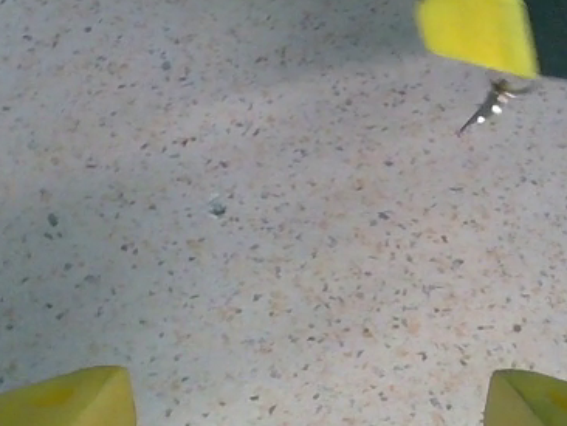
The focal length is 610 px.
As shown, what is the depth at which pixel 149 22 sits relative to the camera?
0.911 ft

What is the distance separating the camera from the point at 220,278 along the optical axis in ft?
0.792

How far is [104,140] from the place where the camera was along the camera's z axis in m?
0.252

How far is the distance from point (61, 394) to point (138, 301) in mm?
151

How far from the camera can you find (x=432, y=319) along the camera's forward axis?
0.253 metres

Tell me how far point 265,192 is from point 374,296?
6.3 cm

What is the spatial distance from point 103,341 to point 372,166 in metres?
0.136

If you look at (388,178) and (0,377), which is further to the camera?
(388,178)

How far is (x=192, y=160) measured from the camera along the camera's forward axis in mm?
257

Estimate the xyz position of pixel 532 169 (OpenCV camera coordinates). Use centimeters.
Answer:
(12.2, -2.1, 29.1)

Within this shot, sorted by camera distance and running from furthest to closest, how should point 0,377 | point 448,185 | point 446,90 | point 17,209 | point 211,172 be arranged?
point 446,90, point 448,185, point 211,172, point 17,209, point 0,377

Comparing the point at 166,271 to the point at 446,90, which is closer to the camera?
the point at 166,271

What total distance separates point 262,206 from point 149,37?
0.096m

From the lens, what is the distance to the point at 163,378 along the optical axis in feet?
0.735

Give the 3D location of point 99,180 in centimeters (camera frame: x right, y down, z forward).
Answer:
(-7.4, -1.3, 24.6)

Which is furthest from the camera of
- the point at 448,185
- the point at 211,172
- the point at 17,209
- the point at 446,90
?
the point at 446,90

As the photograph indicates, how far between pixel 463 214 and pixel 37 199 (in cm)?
18.2

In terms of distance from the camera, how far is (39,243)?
0.762ft

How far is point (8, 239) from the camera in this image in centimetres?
23.1

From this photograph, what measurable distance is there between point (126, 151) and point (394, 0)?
16.3 cm

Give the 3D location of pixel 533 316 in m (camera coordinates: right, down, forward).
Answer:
(0.109, 0.045, 0.262)

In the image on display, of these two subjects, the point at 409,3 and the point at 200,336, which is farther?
the point at 409,3

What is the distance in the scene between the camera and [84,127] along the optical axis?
0.829 feet
